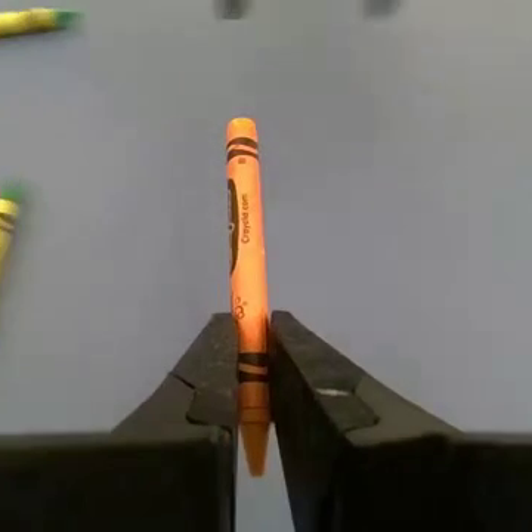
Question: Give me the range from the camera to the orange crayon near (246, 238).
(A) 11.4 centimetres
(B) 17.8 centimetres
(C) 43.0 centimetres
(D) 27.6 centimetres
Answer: (A)

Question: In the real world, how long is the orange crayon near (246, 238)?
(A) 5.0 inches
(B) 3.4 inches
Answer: (B)

